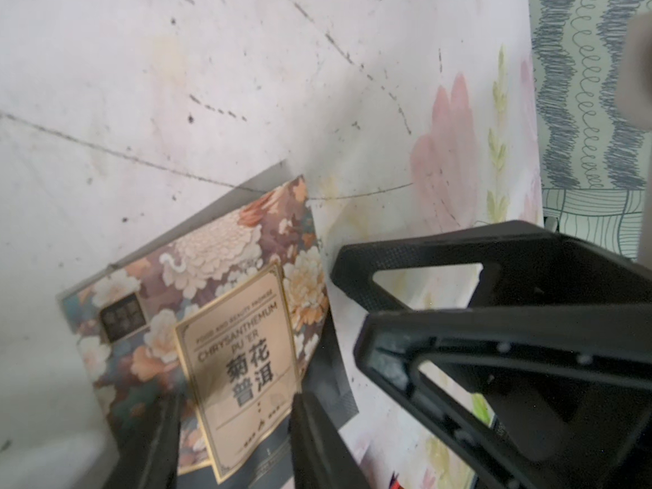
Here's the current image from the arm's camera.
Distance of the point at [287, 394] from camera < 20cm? yep
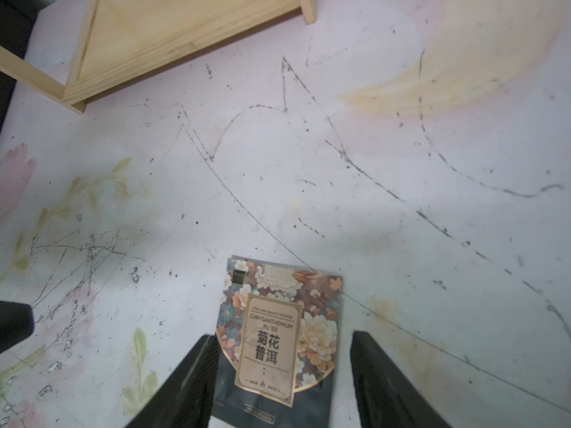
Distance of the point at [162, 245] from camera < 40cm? yep
